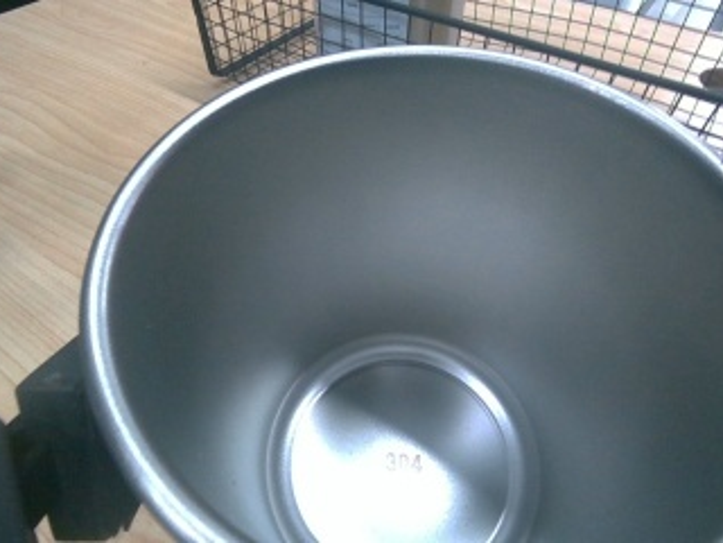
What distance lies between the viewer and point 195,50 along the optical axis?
1.246 ft

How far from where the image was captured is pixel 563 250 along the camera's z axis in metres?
0.10

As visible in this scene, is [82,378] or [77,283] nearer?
[82,378]

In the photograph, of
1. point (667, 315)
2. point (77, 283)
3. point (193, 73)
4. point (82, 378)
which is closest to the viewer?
point (82, 378)

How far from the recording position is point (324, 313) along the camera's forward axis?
13.0cm

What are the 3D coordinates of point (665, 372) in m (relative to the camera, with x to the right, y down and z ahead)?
(0.054, 0.018, 0.086)

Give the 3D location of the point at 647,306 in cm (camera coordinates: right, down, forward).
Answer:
(5.4, 0.7, 9.1)

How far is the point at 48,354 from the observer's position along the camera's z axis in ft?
0.66

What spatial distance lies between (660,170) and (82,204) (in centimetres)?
27.0

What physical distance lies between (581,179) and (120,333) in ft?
0.28

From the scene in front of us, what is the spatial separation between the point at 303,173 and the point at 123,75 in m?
0.33

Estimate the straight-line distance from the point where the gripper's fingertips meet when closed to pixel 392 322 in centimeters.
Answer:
3.0

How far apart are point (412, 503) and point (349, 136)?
0.09m

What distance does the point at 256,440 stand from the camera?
112mm

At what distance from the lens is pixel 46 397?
0.06m

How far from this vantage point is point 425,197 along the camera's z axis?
0.11 meters

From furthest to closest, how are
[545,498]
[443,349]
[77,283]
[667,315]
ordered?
1. [77,283]
2. [443,349]
3. [545,498]
4. [667,315]

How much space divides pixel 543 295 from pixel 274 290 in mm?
62

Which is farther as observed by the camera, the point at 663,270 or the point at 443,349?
the point at 443,349

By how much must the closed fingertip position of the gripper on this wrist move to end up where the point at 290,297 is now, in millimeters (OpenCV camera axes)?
(-28, 0, 5)

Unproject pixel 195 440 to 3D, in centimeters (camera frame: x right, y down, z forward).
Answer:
(-2.7, 2.8, 8.2)

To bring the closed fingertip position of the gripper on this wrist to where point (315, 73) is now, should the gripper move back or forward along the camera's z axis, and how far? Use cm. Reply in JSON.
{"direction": "back", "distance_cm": 2.1}

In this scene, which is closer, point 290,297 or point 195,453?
point 195,453

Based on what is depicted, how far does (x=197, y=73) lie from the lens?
35.6cm

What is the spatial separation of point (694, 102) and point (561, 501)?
0.32 m

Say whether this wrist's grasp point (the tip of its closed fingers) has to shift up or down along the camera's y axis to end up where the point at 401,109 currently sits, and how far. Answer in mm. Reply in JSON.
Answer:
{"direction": "up", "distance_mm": 39}

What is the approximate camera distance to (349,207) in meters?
0.11
